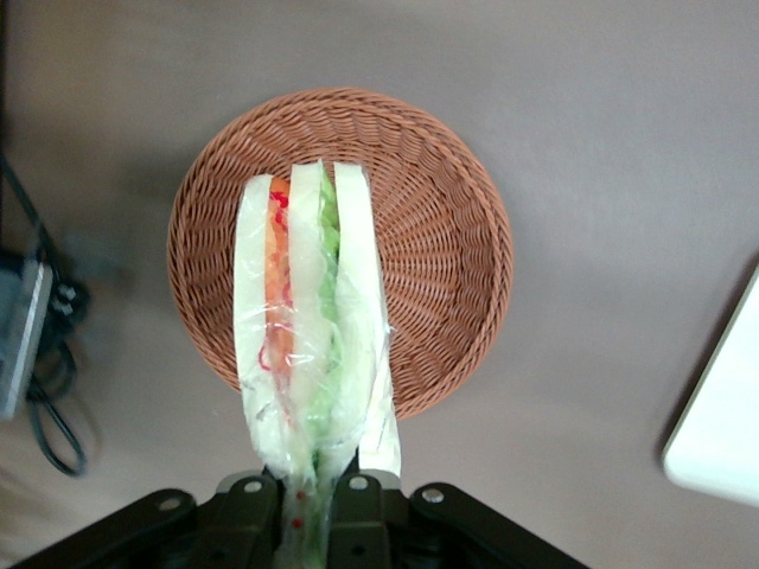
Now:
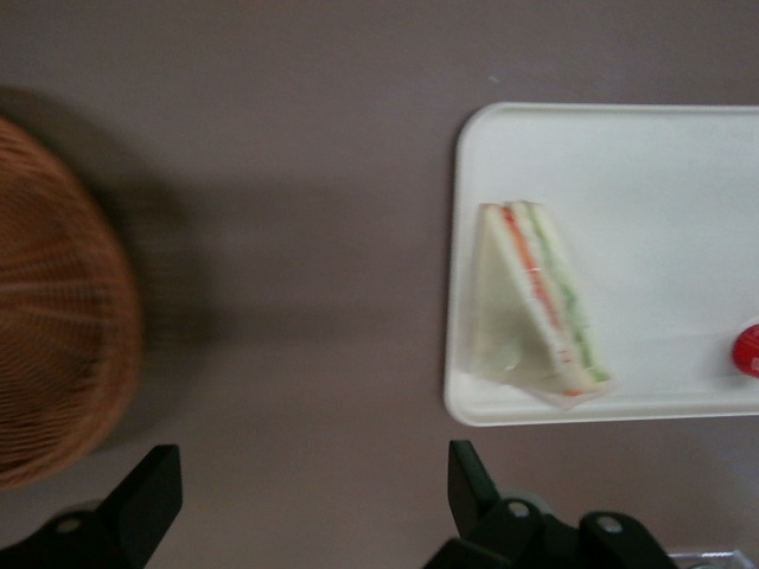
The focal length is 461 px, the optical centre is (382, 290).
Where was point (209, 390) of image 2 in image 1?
[483, 391]
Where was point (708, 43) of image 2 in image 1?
out of view
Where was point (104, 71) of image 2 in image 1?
[525, 137]
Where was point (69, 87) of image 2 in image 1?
[495, 140]
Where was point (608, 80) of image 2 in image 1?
out of view
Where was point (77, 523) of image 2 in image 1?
on the gripper
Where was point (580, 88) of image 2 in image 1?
out of view
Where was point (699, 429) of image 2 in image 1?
out of view
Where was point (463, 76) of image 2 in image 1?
out of view
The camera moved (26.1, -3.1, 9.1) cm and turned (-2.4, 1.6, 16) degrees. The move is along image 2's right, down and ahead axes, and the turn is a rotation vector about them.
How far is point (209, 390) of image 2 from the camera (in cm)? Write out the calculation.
Same point in image 1: (483, 391)
Lens distortion: small
Corrected for the turn = (483, 391) rotated by (2.4, -1.6, -16) degrees = (490, 341)
Disparity in x = 490 - 209 = 281 px
Pixels from centre = 490 - 382 = 108 px
Depth = (focal length * move right - pixels from centre * move ahead) / disparity = (461 * 26.1 - 108 * 9.1) / 281 = (12032.1 - 982.8) / 281 = 11049.3 / 281 = 39.3 cm
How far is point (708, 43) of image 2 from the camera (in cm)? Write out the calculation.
Same point in image 1: out of view, so can't triangulate
Depth: about 33.5 cm
